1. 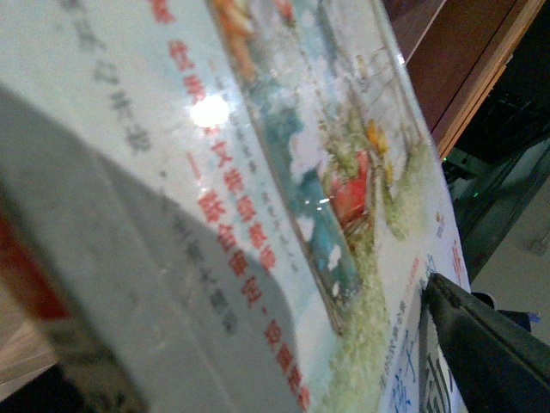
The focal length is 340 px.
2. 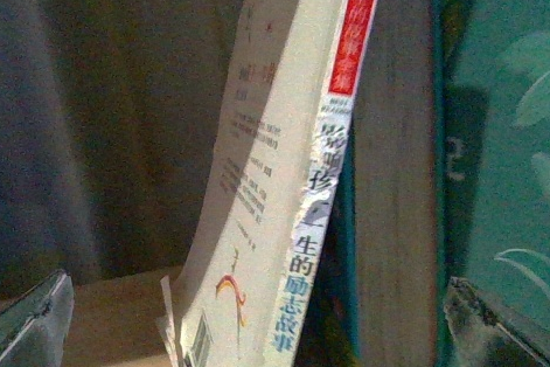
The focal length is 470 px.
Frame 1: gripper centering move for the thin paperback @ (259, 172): Left: 0.5 inches; up: 1.8 inches
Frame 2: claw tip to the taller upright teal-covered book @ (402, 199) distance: 5.0 inches
